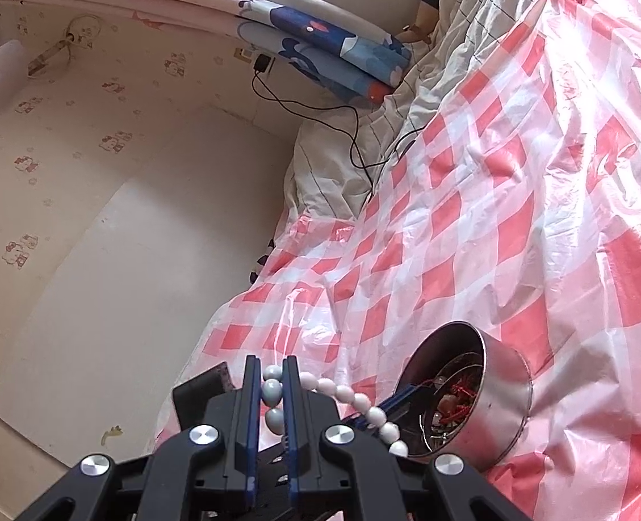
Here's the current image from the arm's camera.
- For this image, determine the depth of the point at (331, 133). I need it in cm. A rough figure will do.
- about 90cm
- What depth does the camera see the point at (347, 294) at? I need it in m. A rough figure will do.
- about 0.57m
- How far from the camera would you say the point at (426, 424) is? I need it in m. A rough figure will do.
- about 0.23m
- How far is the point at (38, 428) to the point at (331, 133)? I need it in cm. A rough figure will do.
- about 109cm
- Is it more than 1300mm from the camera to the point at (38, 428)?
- no
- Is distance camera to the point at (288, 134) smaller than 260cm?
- yes
